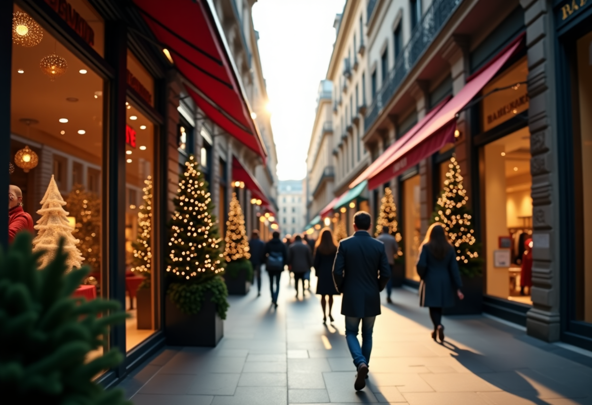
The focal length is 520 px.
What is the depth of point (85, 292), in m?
5.695
